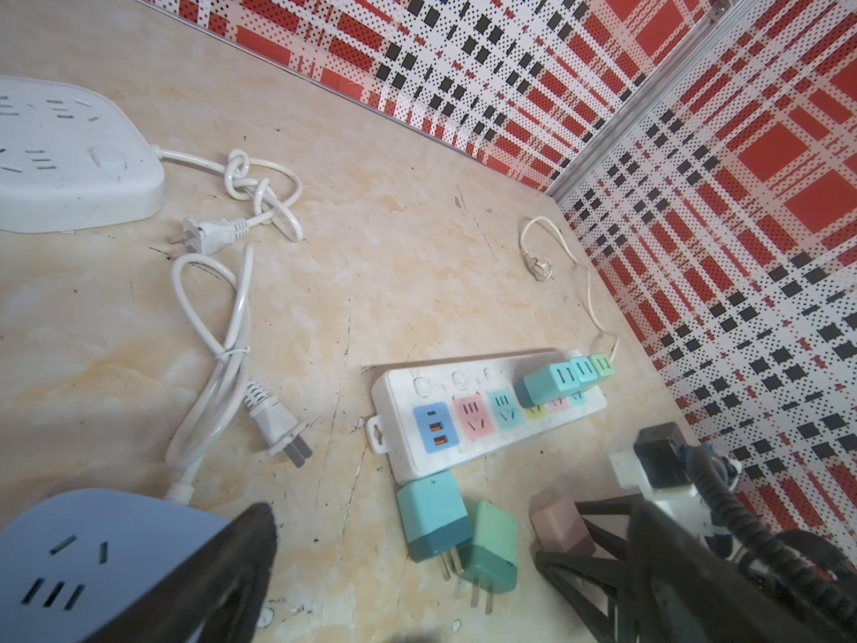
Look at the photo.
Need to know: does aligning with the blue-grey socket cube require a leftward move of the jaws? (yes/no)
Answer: Yes.
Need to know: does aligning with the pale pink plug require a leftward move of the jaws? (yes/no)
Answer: No.
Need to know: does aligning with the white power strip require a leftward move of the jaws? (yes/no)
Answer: Yes.
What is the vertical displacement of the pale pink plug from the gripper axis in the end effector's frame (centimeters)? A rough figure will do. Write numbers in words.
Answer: Twenty centimetres down.
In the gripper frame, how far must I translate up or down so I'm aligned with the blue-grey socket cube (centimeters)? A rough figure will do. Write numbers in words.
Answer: Six centimetres down.
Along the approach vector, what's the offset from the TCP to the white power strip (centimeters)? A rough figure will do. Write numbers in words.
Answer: Twelve centimetres.
